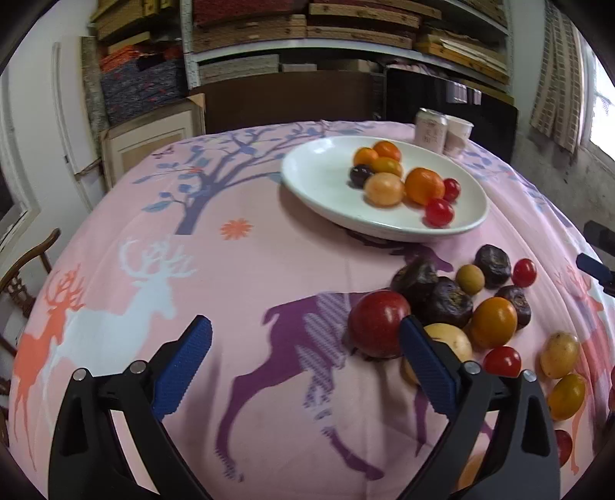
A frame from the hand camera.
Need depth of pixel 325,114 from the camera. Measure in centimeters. Pixel 325,114 has a depth from the camera of 98.8 centimeters.
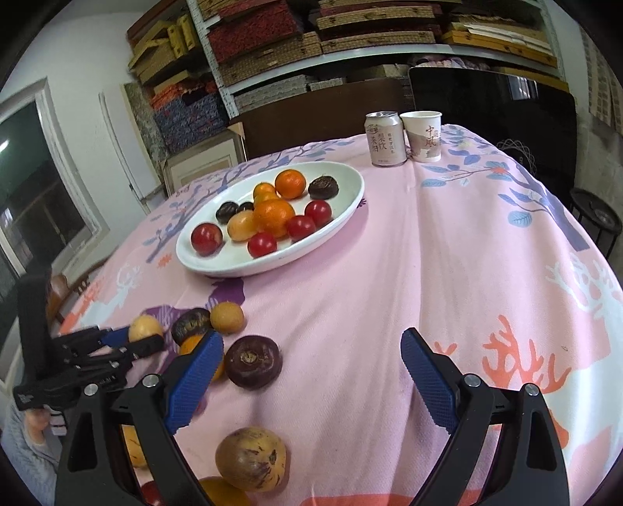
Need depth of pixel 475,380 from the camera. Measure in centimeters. Pixel 475,380 has a depth from the camera of 6.5 centimeters.
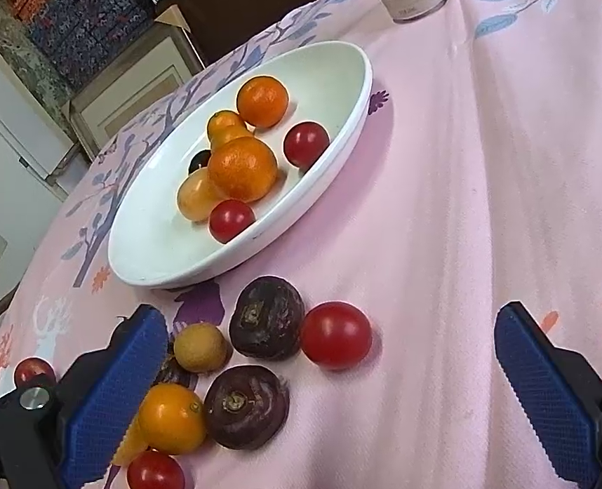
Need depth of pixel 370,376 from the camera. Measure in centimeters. Pixel 370,376 has a depth from the camera of 17.3 centimeters.
